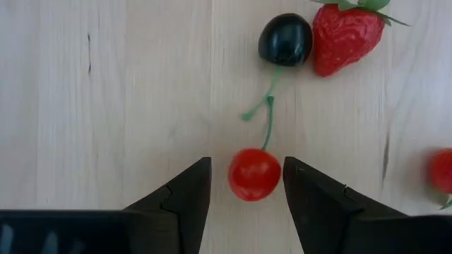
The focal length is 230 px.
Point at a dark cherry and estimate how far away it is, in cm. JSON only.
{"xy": [284, 40], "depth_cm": 10.7}
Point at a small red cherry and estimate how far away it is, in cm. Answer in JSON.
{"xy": [255, 175], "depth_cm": 10.5}
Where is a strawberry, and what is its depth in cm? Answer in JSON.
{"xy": [345, 35], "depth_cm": 10.1}
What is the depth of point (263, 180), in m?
0.105
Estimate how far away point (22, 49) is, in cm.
12.4
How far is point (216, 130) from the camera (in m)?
0.124
